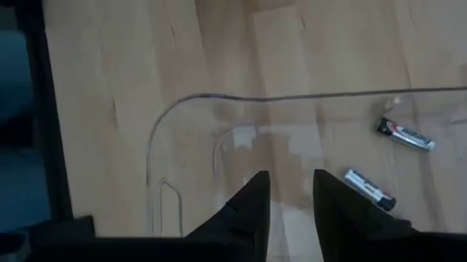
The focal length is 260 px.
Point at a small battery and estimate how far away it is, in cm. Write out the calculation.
Location: (357, 181)
Opposite edges: (345, 173), (393, 207)
Apparent span = √((393 − 345)² + (207 − 173)²) = 59 px
Actual span ≈ 4.9 cm
Distance = focal length × actual span ÷ apparent span = 260 × 4.9 ÷ 59 = 21.6 cm
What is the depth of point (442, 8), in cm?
24.1
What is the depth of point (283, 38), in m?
0.24
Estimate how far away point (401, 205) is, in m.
0.23
